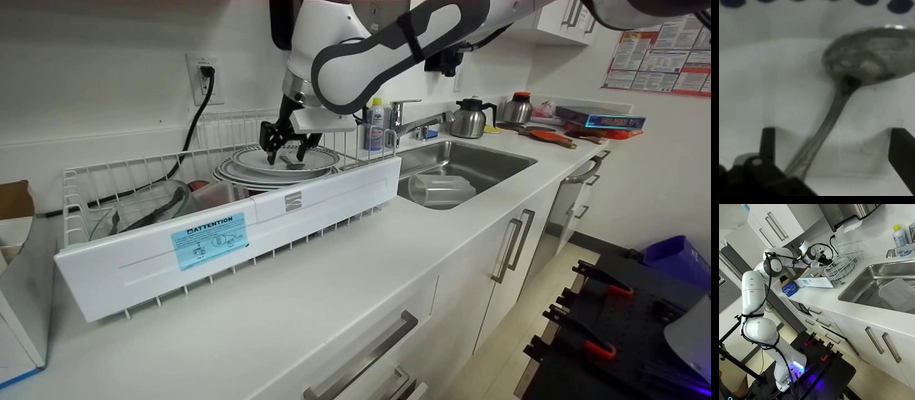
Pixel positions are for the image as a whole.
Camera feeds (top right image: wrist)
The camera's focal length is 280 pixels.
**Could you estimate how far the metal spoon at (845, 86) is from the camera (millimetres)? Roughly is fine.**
141 millimeters

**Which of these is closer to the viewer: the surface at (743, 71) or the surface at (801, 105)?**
The surface at (743, 71)

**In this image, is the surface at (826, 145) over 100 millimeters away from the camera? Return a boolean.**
True

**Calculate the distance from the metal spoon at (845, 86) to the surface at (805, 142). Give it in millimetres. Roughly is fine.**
52 millimeters

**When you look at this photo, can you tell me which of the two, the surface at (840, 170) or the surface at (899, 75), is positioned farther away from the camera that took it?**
The surface at (840, 170)

